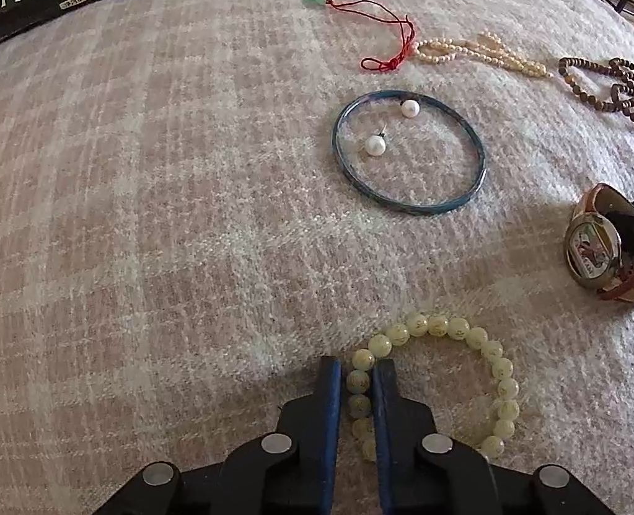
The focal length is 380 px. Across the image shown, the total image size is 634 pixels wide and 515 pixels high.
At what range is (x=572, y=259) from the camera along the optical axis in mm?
139

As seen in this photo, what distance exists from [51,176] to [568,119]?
0.926ft

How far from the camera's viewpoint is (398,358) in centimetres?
12.3

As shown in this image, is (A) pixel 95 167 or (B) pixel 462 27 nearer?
(A) pixel 95 167

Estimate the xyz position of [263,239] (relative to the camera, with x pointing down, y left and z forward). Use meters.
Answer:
(-0.007, 0.019, 0.139)

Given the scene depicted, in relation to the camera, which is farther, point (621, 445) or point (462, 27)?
point (462, 27)

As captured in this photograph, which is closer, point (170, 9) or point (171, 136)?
point (171, 136)

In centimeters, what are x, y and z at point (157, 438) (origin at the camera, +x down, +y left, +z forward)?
(5.9, 5.4, 10.8)

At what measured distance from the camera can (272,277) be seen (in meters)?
0.133

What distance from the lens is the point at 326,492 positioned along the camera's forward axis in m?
0.063

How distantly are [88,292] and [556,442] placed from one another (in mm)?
186

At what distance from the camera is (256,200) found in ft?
0.478

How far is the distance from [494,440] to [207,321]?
0.349 ft

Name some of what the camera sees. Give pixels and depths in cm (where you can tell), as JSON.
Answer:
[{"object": "red cord", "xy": [408, 39]}, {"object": "blue bangle", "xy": [467, 195]}, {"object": "pale bead bracelet", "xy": [476, 341]}, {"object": "plaid blanket", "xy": [167, 254], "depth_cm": 13.5}, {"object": "watch", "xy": [591, 251], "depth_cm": 13.0}, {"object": "pearl strand", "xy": [483, 52]}]

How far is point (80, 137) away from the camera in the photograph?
16.0 cm

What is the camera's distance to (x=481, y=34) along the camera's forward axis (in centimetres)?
21.5

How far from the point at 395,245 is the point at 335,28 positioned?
15.0 centimetres

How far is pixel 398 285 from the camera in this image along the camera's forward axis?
13.4 cm
